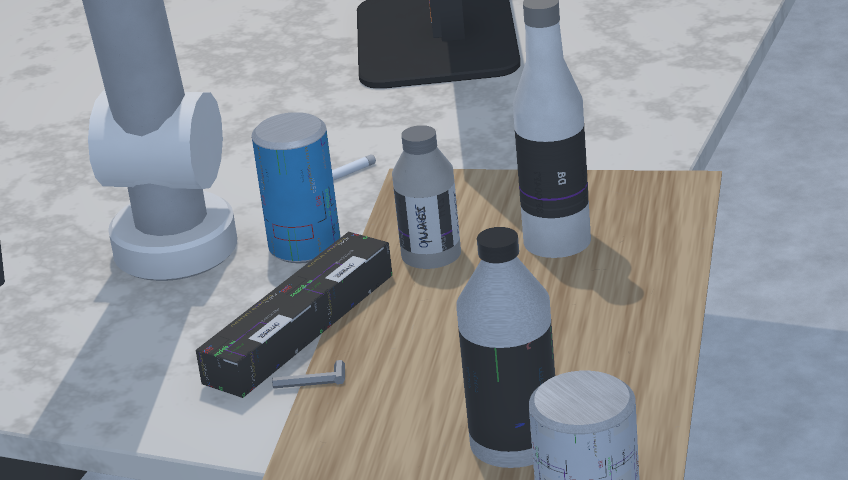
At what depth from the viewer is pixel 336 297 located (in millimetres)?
1744

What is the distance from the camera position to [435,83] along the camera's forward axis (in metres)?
2.142

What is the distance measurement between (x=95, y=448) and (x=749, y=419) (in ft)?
5.020

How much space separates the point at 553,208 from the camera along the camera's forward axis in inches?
70.32

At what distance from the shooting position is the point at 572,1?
7.515ft

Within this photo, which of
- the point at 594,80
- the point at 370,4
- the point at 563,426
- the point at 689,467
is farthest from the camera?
the point at 689,467

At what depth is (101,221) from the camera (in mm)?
1951

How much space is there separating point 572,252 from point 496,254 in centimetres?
33.9

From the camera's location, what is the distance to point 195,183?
71.04 inches

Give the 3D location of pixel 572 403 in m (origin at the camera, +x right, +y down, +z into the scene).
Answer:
(0.103, 0.113, 1.426)

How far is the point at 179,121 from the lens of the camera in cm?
178.4

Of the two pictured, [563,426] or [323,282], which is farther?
[323,282]

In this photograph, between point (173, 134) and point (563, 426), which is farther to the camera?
point (173, 134)

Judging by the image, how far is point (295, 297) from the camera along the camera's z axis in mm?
1726

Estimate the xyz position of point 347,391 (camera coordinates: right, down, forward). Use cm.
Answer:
(-6.2, 12.2, 166.1)

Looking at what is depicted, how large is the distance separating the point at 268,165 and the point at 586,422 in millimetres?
503

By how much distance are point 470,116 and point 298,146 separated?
325 mm
